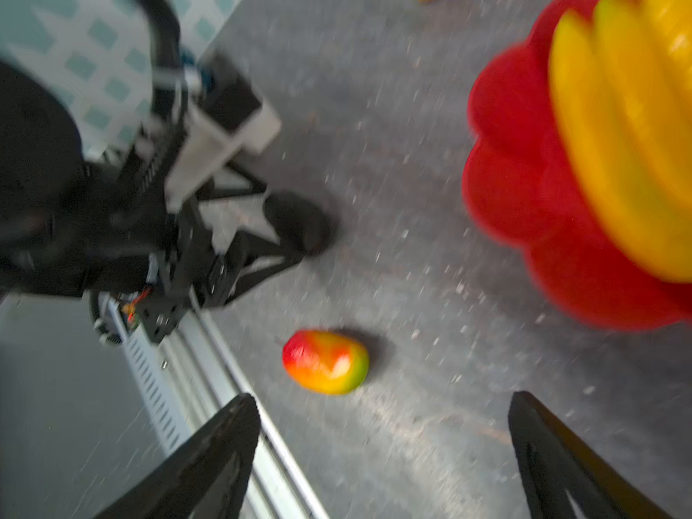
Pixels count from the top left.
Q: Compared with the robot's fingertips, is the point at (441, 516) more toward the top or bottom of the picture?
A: Bottom.
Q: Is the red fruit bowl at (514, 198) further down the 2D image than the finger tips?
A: No.
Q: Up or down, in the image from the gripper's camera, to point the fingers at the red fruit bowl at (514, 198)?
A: Up.
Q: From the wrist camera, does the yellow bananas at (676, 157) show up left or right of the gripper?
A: Right.
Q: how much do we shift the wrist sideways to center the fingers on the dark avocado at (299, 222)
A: Left: 3.1 inches.
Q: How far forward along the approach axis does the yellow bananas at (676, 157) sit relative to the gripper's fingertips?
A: 5.2 inches.
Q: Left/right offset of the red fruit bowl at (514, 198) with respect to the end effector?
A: Right: 4.3 inches.
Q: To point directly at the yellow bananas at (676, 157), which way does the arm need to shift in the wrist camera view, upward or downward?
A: Up.
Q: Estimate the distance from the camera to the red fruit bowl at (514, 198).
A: 9.4 inches.
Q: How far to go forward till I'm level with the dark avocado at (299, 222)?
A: 7.8 inches.
